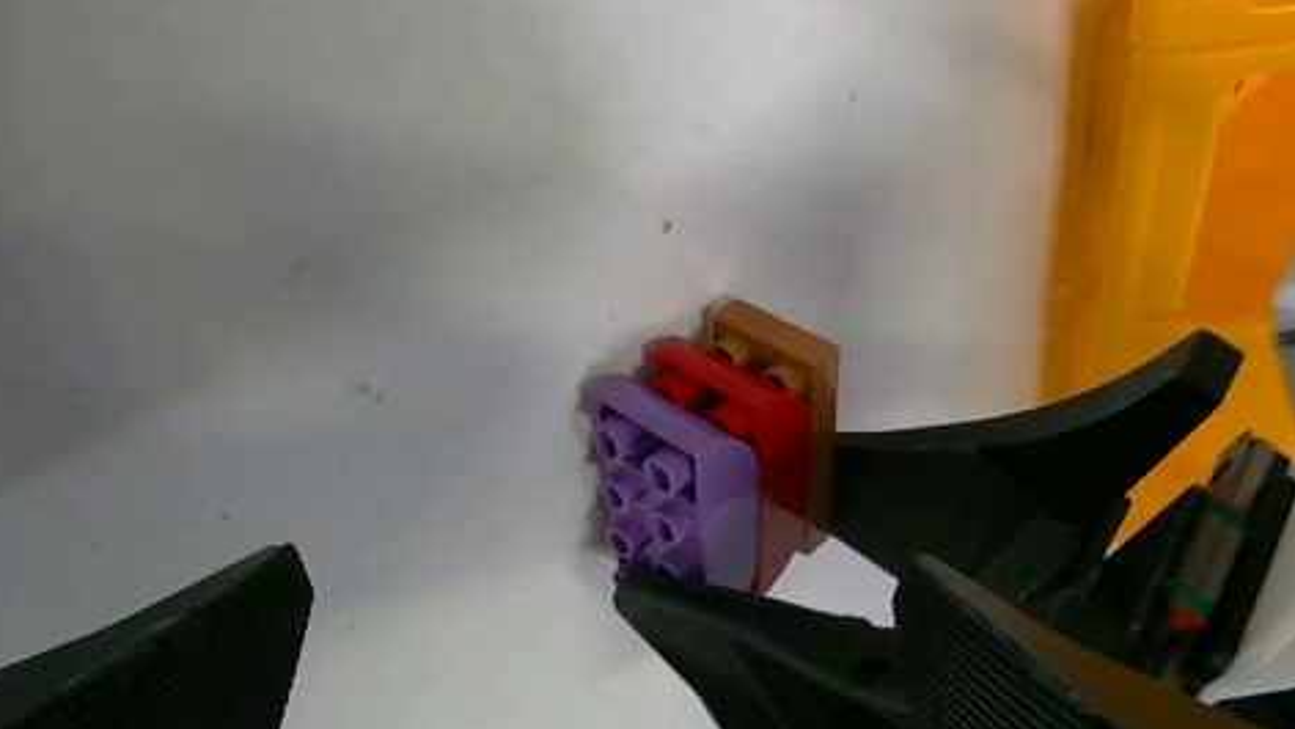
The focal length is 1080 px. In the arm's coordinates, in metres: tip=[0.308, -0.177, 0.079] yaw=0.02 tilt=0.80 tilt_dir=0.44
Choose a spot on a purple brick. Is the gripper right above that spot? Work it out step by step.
Purple brick: at (680, 499)
Spot straight below the gripper: (330, 370)
Gap right in the image ~ 0.063 m
Gap up in the image ~ -0.044 m
Image right, in the arm's axes = (cos(yaw), sin(yaw)) = (cos(0.02), sin(0.02)) = (1.000, 0.020)
Image up, in the arm's axes = (-sin(yaw), cos(yaw)) = (-0.020, 1.000)
Move = gap right * image right + gap up * image up = 0.063 * (1.000, 0.020) + (-0.044) * (-0.020, 1.000) = (0.064, -0.043) m
Target = tip + move = (0.308, -0.177) + (0.064, -0.043) = (0.372, -0.220) m
Distance to move = sqrt(0.064**2 + (-0.043)**2) = 0.077 m
Lined up (within 0.02 m)? 0.077 >= 0.02, so no
